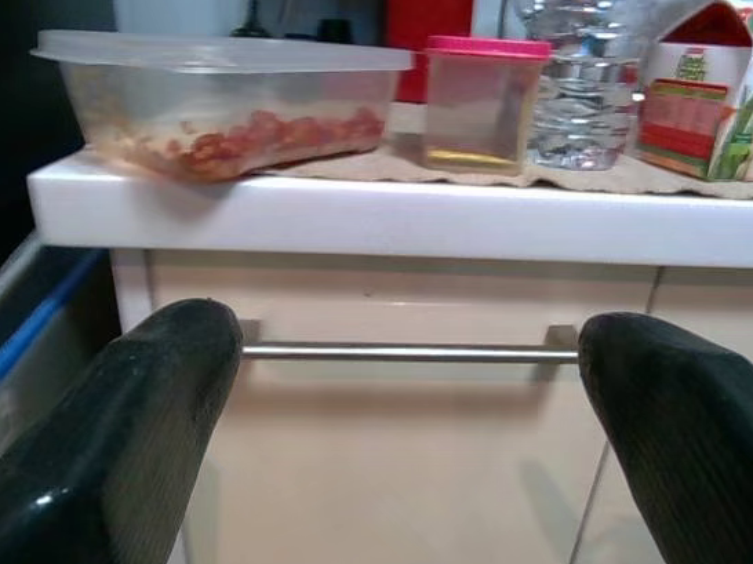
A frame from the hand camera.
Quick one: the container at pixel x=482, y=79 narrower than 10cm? Yep
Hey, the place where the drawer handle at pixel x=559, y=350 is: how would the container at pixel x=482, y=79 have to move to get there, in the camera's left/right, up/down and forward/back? Right 5.5cm / down 15.0cm / forward 4.1cm
